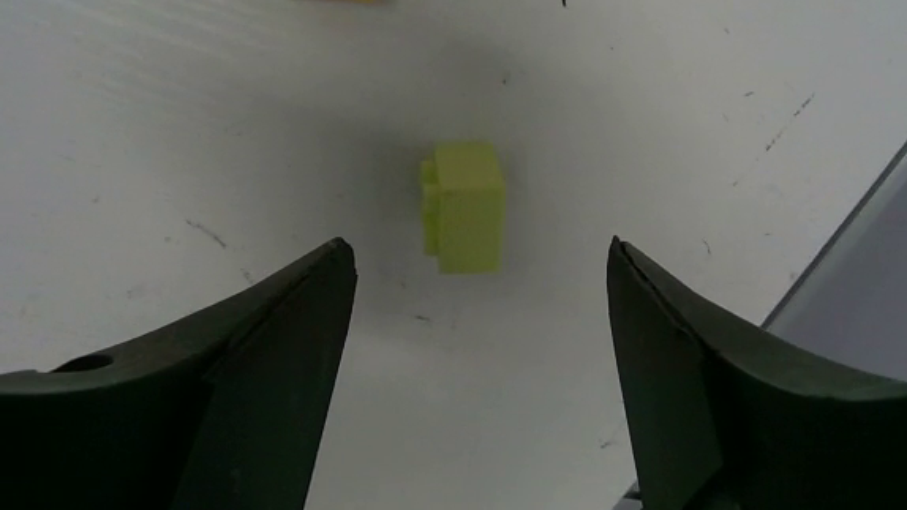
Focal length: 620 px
At full length, the green brick measures close to 42 mm.
